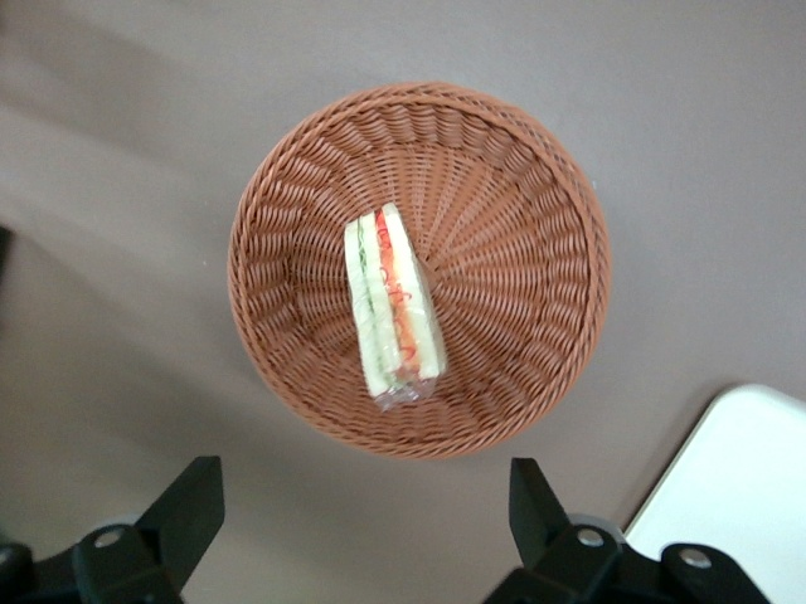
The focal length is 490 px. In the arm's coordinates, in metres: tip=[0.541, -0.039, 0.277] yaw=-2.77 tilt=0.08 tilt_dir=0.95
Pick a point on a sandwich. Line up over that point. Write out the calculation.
Sandwich: at (394, 307)
Where the gripper would land: (402, 336)
Gap right in the picture ≈ -0.006 m
Gap up in the picture ≈ 0.016 m
Picture right, in the arm's axes = (cos(yaw), sin(yaw)) = (cos(-2.77), sin(-2.77)) = (-0.932, -0.363)
Picture up, in the arm's axes = (-sin(yaw), cos(yaw)) = (0.363, -0.932)
Move = gap right × picture right + gap up × picture up = -0.006 × (-0.932, -0.363) + 0.016 × (0.363, -0.932) = (0.011, -0.013) m
Target = tip + move = (0.541, -0.039) + (0.011, -0.013) = (0.552, -0.052) m
Distance to move = √(0.011² + (-0.013)²) = 0.017 m
Already lined up (within 0.02 m)? 0.017 < 0.02, so yes
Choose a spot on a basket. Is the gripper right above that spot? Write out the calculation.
Basket: at (529, 225)
Where the gripper would land: (402, 336)
Gap right in the picture ≈ 0.098 m
Gap up in the picture ≈ 0.067 m
Picture right, in the arm's axes = (cos(yaw), sin(yaw)) = (cos(-2.77), sin(-2.77)) = (-0.932, -0.363)
Picture up, in the arm's axes = (-sin(yaw), cos(yaw)) = (0.363, -0.932)
Move = gap right × picture right + gap up × picture up = 0.098 × (-0.932, -0.363) + 0.067 × (0.363, -0.932) = (-0.067, -0.098) m
Target = tip + move = (0.541, -0.039) + (-0.067, -0.098) = (0.474, -0.137) m
Distance to move = √((-0.067)² + (-0.098)²) = 0.119 m
Lined up (within 0.02 m)? 0.119 ≥ 0.02, so no
